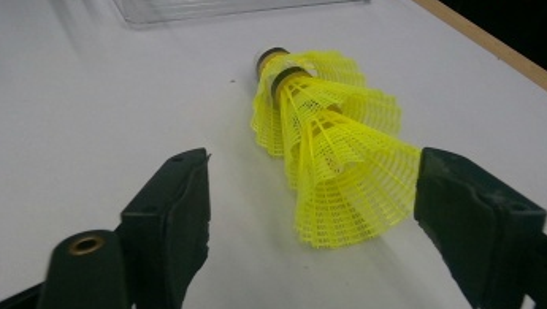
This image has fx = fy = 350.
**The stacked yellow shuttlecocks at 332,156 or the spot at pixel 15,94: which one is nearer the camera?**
The stacked yellow shuttlecocks at 332,156.

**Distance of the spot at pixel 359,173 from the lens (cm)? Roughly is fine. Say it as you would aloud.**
Seventeen centimetres.

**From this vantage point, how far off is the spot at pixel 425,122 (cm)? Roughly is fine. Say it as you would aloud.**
Twenty-four centimetres.

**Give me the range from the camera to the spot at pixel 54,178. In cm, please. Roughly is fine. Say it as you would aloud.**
Sixteen centimetres.

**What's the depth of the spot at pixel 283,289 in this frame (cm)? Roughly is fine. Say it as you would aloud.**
Fifteen centimetres.

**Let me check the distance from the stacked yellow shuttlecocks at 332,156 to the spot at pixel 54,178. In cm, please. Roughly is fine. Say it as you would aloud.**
Thirteen centimetres.

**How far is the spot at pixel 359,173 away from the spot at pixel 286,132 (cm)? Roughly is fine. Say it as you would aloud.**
Four centimetres.

